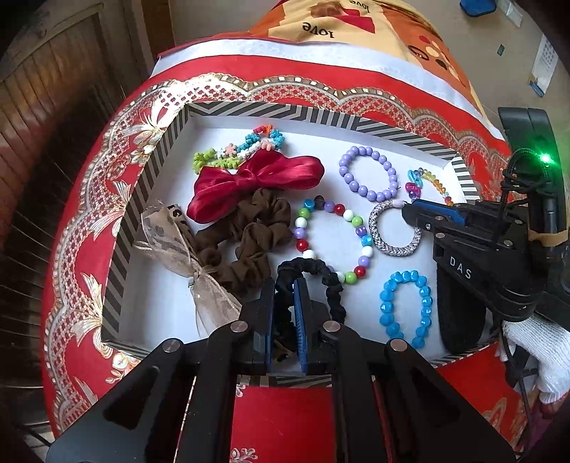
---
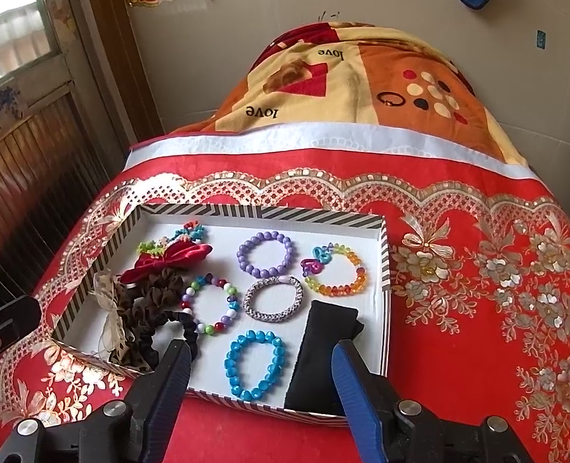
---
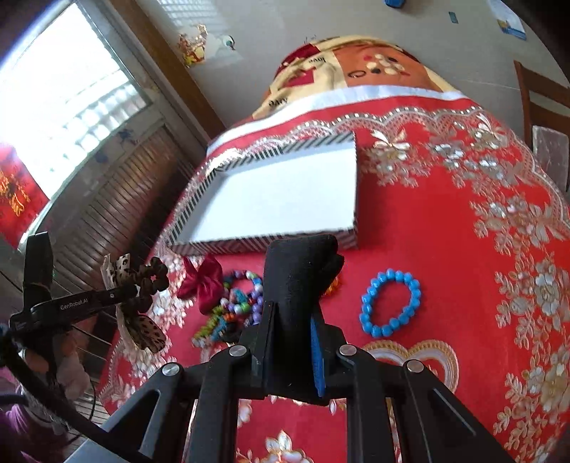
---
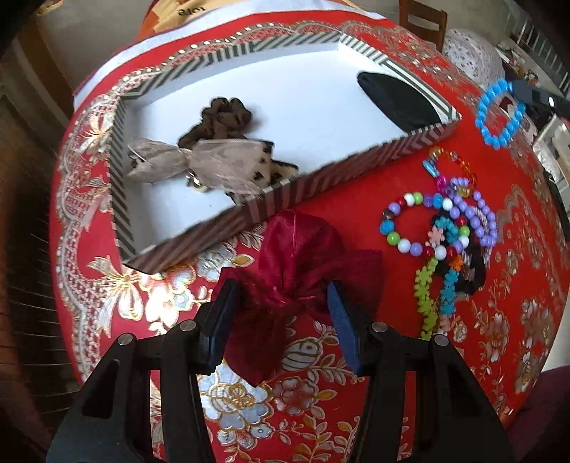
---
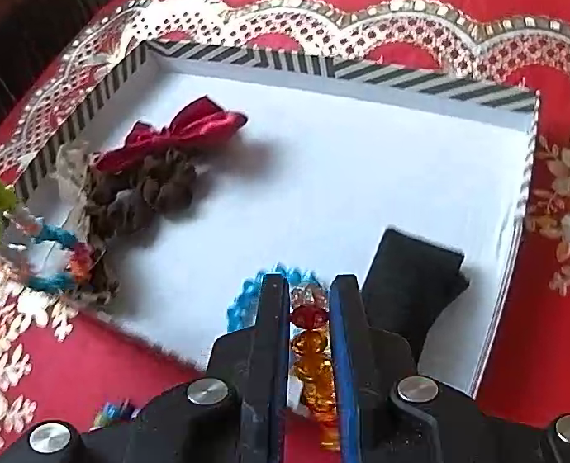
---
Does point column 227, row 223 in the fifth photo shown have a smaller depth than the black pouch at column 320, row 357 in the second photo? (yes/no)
no
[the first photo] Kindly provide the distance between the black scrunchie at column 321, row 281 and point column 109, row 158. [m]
0.270 meters
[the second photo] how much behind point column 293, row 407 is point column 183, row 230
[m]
0.196 meters
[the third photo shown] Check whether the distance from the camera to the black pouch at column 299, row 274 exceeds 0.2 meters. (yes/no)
no
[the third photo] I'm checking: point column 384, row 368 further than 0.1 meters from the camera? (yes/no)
no
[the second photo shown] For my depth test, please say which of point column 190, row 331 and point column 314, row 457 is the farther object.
point column 190, row 331
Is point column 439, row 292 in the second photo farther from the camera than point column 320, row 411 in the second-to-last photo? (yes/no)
yes
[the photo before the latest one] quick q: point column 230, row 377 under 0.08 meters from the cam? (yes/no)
no
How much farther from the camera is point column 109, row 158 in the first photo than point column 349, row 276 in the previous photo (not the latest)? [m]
0.077 meters
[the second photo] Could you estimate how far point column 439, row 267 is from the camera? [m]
0.330 meters
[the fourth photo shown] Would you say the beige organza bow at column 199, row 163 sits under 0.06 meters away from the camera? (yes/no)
no
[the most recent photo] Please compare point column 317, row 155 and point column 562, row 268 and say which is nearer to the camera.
point column 562, row 268
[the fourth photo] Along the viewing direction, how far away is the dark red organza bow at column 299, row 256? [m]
0.112 meters
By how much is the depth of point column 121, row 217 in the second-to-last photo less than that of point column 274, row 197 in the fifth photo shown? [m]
0.209 meters
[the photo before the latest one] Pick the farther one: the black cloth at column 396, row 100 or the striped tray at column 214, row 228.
the black cloth
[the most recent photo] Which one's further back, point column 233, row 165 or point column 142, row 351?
point column 233, row 165
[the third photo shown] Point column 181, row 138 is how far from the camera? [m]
0.679 meters
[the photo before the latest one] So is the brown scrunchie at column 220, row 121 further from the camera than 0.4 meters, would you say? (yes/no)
no
